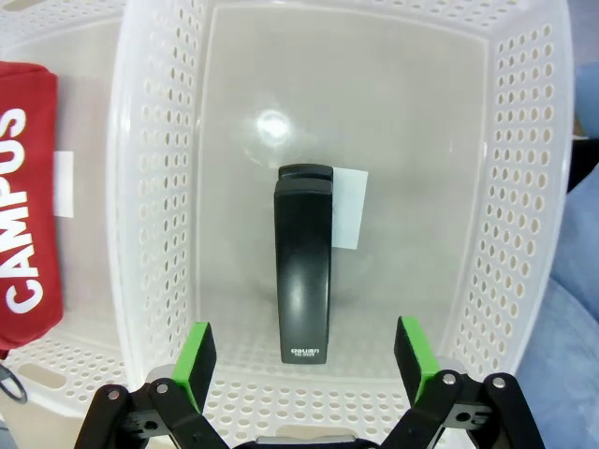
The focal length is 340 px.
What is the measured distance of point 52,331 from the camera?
0.790 ft

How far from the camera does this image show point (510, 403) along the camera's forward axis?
83 mm

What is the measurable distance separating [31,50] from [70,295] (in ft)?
0.686

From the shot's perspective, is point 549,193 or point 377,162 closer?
point 549,193

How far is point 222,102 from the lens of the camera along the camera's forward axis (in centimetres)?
19.8

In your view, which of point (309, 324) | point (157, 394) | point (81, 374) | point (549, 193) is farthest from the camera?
point (81, 374)

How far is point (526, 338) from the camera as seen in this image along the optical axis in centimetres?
15.1

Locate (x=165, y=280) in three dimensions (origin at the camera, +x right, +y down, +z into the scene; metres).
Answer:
(-0.078, 0.029, 0.185)

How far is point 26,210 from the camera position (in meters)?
0.188

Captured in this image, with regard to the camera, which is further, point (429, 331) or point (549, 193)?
point (429, 331)

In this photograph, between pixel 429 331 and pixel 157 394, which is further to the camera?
pixel 429 331

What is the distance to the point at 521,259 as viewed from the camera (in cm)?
15.8

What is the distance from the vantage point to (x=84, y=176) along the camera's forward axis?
0.210 meters

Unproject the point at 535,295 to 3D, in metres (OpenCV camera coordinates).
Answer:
(0.125, 0.034, 0.147)

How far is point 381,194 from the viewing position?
20.7 cm

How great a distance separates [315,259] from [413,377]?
0.254 ft

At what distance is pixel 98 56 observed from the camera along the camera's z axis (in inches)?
7.45

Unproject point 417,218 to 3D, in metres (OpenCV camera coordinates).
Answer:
(0.075, -0.008, 0.209)

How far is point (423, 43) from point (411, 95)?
0.123 feet

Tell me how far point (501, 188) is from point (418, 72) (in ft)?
0.287

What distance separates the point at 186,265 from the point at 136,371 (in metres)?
0.078

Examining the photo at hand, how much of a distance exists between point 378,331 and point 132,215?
17.5cm

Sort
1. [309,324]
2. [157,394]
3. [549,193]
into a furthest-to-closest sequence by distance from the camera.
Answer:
[309,324], [549,193], [157,394]
